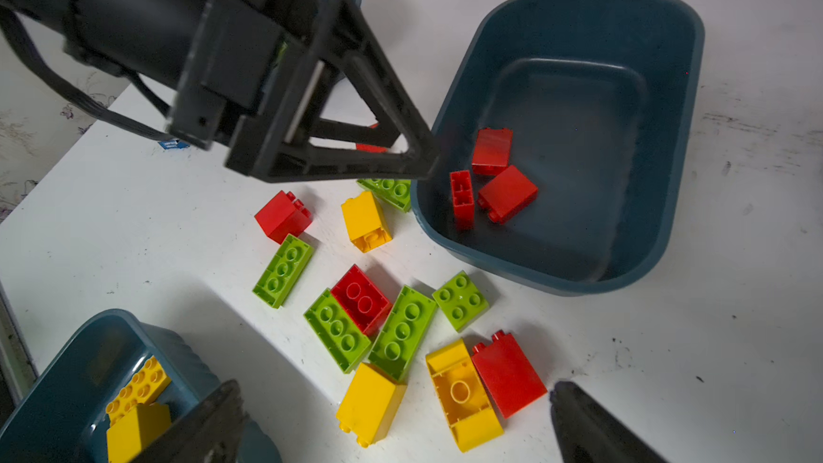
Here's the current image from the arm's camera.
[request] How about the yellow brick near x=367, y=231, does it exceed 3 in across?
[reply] no
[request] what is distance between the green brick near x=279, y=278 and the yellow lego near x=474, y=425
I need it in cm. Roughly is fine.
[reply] approx. 21 cm
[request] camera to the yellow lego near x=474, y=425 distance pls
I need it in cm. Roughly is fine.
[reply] approx. 21 cm
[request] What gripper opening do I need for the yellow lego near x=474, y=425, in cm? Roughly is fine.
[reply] approx. 3 cm
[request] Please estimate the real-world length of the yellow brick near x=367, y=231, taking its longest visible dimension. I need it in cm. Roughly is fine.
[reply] approx. 5 cm
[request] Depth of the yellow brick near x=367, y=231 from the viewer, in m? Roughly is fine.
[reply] approx. 0.28 m
